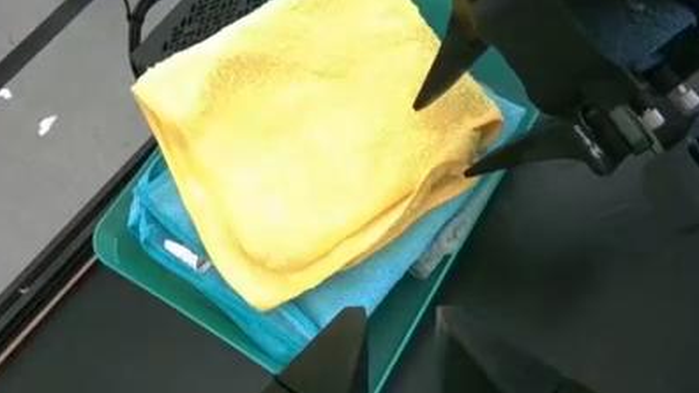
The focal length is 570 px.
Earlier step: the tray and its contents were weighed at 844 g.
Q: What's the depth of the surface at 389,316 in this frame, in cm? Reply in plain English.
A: The camera is 34.9 cm from the surface at 389,316.
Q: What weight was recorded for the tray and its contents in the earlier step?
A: The recorded weight was 844 g.
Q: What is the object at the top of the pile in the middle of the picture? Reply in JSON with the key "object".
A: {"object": "folded cloth"}
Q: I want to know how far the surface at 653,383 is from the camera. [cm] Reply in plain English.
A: Its depth is about 32.4 cm.
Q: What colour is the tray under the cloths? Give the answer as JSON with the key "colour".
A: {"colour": "green"}
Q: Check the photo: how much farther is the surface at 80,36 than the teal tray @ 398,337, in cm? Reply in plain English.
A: Just about 122.8 cm.
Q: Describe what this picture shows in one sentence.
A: Folded cloths are stacked in a tray on a dark surface, with black gripper fingers reaching in from the right and the bottom.
